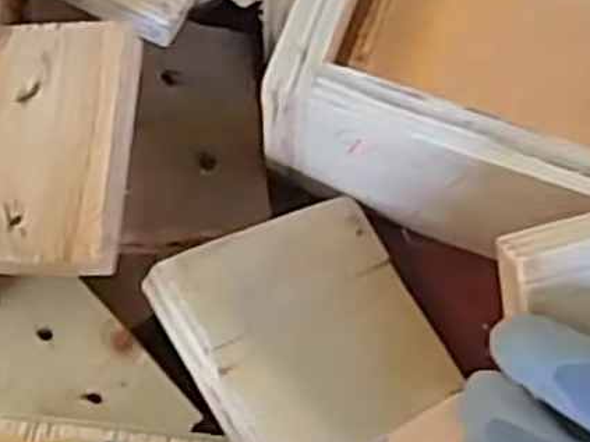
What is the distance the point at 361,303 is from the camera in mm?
339

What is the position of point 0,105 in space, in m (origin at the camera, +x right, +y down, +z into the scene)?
(-0.096, -0.038, 0.304)

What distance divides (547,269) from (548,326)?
0.051 ft

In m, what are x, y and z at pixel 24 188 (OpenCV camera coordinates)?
(-0.085, -0.010, 0.293)

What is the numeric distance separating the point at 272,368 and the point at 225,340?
0.019 metres

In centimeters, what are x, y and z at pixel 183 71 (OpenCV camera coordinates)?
(-4.3, -5.7, 35.8)

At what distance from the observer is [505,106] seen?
1.034 ft

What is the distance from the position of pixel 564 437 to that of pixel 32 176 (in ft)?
0.578

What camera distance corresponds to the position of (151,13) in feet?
1.077

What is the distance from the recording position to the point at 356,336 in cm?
32.9

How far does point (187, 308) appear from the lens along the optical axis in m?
0.298

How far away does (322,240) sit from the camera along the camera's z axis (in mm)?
340

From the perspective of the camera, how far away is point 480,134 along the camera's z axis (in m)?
0.288

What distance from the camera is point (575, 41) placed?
12.71 inches

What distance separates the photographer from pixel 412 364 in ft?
1.106
